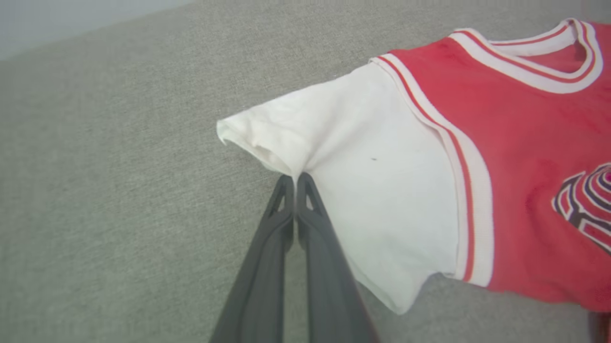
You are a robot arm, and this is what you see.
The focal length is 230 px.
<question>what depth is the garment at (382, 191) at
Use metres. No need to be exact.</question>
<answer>0.14 metres</answer>
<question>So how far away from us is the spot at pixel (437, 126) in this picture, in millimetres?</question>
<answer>157 millimetres</answer>
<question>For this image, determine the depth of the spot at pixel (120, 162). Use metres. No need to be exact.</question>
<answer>0.16 metres</answer>
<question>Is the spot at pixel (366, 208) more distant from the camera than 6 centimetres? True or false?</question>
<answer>True</answer>
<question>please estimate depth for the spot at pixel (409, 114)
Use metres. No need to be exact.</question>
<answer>0.16 metres</answer>
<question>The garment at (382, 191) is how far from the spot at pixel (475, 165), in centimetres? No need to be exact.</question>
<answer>6 centimetres</answer>
